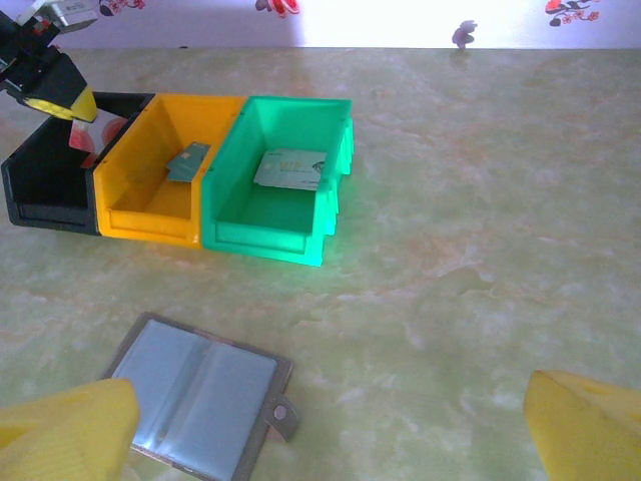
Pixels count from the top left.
Question: What's the range from the camera to the spot at (330, 456)? [metres] Number only.
Answer: 0.289

Question: What's the range from the camera to the spot at (391, 337)? [metres] Number only.
Answer: 0.338

Question: What's the range from the camera to the spot at (143, 415)? [metres] Number only.
Answer: 0.313

Question: What's the range from the camera to the spot at (563, 25)? [metres] Number only.
Answer: 0.549

Question: What's the range from the camera to the spot at (165, 272)? [metres] Number only.
Answer: 0.407

Question: What's the range from the camera to the spot at (201, 197)? [metres] Number only.
Answer: 0.369

